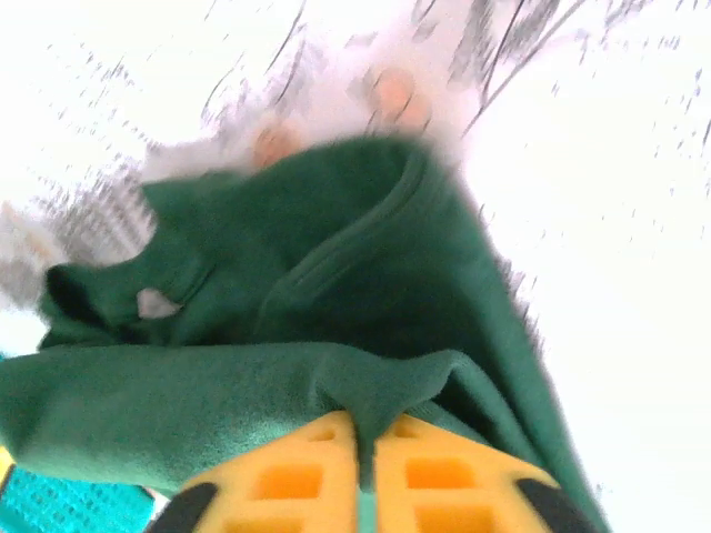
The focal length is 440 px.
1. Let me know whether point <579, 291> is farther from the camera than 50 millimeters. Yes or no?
Yes
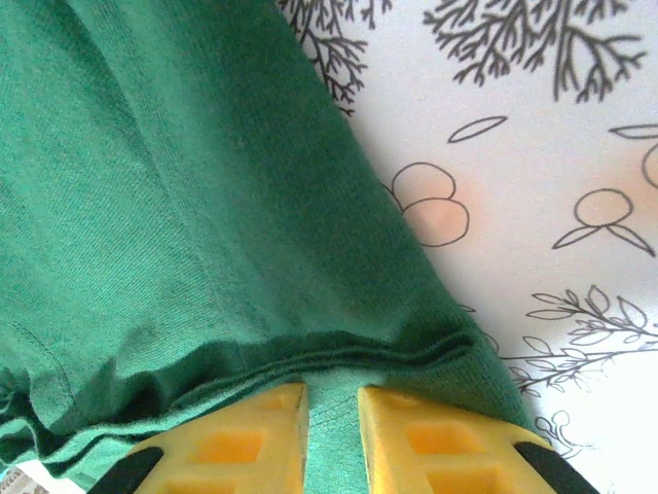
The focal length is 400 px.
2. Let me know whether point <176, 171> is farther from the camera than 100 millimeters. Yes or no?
No
